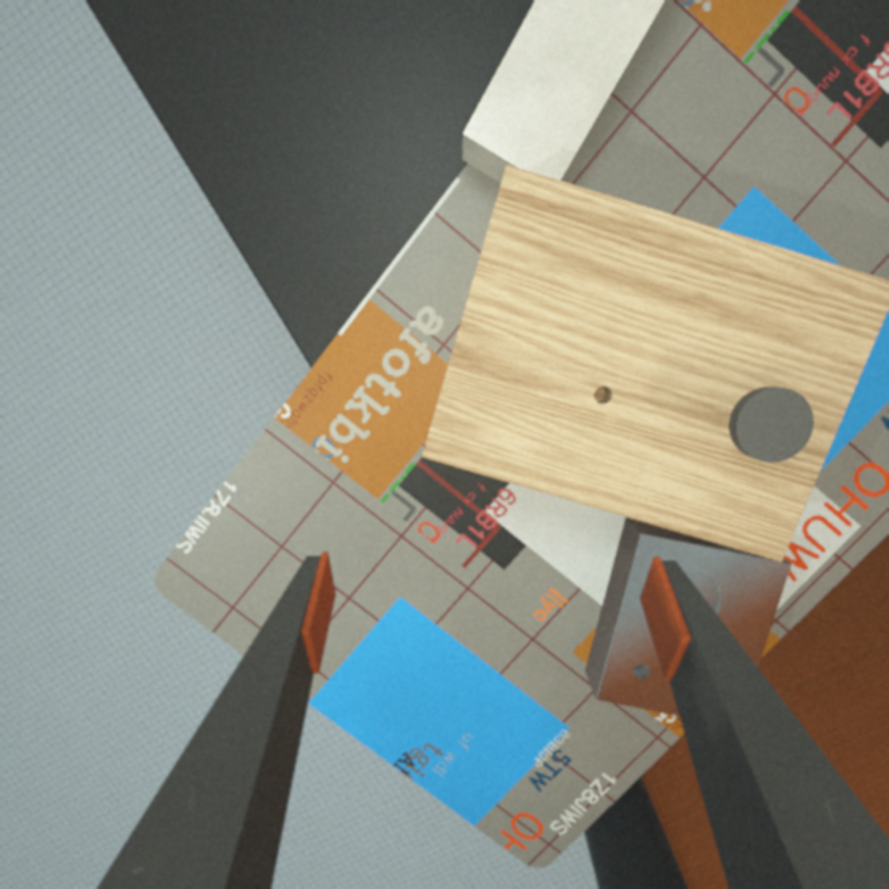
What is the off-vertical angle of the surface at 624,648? 90 deg
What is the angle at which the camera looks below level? 80 deg
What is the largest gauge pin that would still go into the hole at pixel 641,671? 1 centimetre
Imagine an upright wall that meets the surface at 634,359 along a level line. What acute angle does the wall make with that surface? 90 deg
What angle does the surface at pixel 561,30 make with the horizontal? 0 deg
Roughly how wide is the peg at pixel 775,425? 4 centimetres
